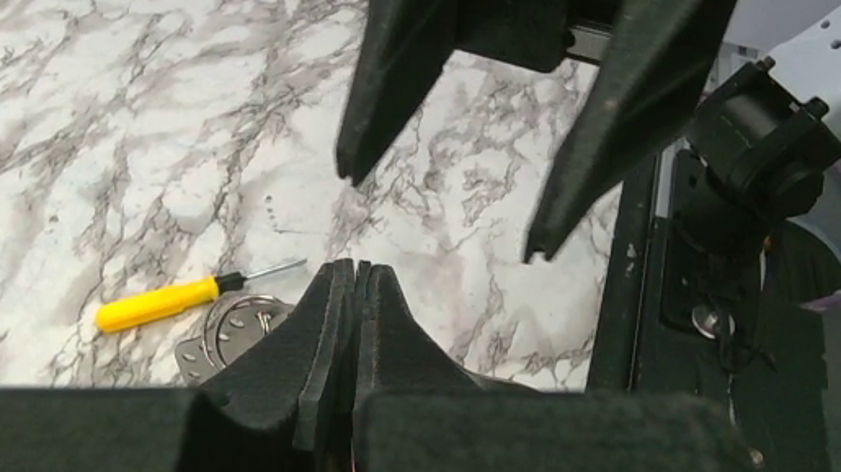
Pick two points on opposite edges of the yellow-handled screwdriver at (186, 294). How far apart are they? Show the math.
Actual size ~ 14.8 cm
Edge pixels: (97, 322), (305, 259)
Size in pixels = sqrt((305 - 97)**2 + (322 - 259)**2) = 217 px
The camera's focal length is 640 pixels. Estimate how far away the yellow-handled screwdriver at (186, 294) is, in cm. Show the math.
Distance from the camera = focal length * actual size / size in pixels = 640 * 14.8 / 217 = 43.6 cm
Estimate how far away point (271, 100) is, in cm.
61.3
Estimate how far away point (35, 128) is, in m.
0.569
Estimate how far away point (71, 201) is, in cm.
51.2
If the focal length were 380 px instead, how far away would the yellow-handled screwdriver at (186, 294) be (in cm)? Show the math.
Distance from the camera = focal length * actual size / size in pixels = 380 * 14.8 / 217 = 25.9 cm
